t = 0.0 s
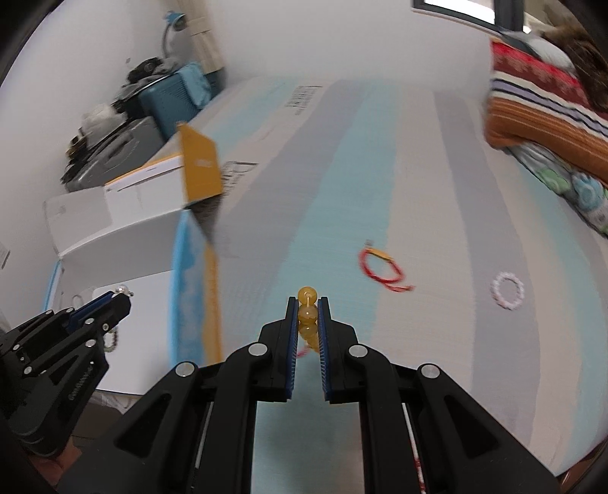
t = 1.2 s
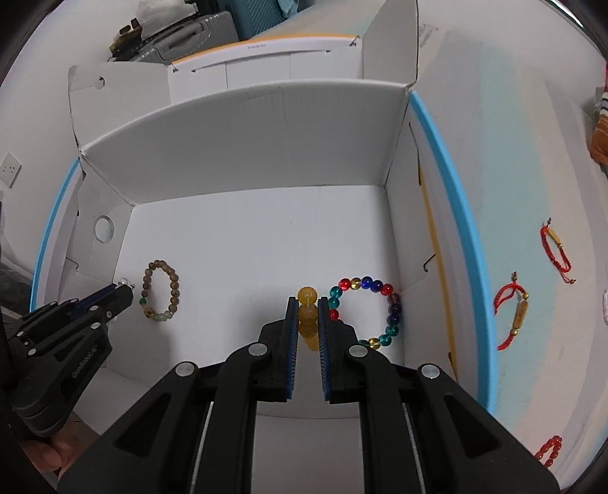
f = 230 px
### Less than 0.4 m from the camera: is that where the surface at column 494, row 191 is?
Yes.

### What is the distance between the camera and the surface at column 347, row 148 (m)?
0.188 m.

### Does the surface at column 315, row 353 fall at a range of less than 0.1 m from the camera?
No.

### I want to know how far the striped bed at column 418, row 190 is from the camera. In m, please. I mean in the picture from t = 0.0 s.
0.440 m.

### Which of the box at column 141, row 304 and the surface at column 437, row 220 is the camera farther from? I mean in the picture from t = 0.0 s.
The surface at column 437, row 220.

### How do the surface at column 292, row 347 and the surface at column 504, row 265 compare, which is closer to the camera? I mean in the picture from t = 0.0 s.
The surface at column 292, row 347.

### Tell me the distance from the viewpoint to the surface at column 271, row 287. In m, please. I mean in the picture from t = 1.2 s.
0.200 m.

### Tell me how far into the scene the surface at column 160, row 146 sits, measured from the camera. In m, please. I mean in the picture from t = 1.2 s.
0.171 m.

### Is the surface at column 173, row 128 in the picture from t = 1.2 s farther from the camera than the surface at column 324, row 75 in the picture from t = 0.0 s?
No.

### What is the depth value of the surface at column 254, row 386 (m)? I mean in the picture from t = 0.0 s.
0.060 m.

